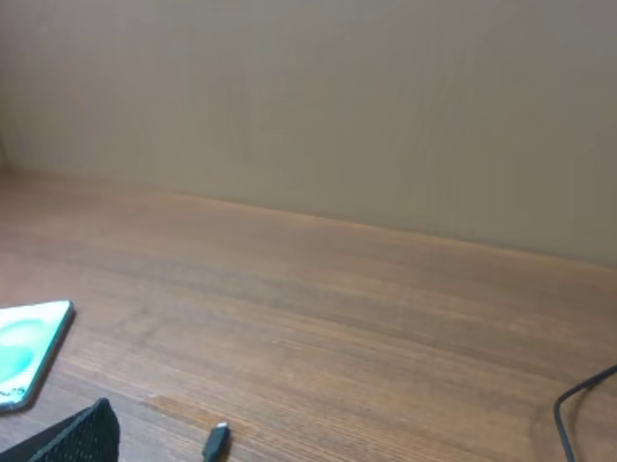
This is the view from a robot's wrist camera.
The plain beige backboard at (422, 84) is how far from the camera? about 58.9 cm
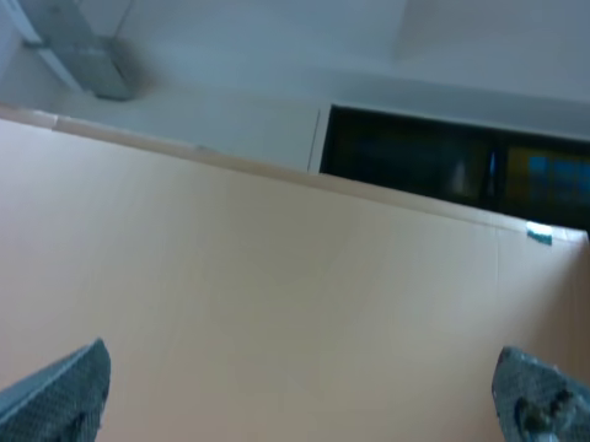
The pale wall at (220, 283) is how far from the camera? about 58.2 cm
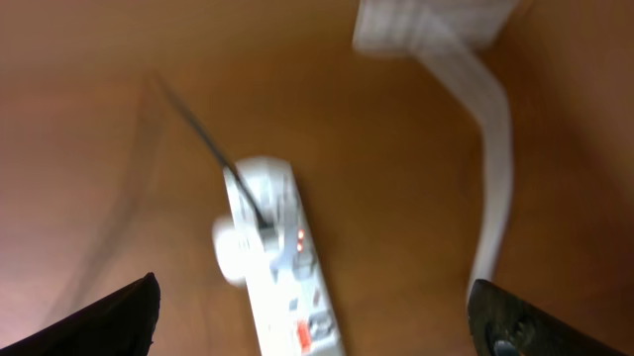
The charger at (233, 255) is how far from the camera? about 26.8 cm
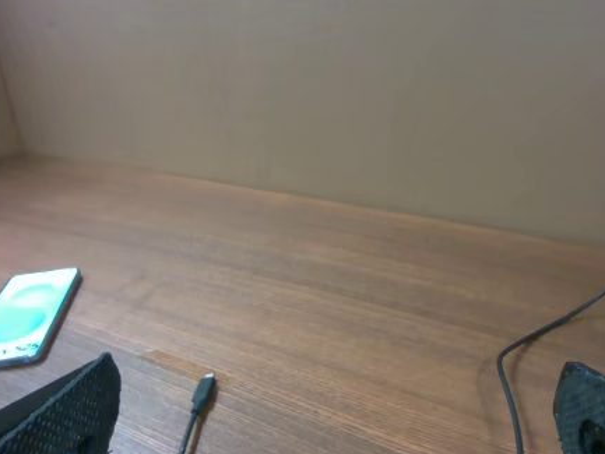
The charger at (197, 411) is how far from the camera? about 33.1 cm
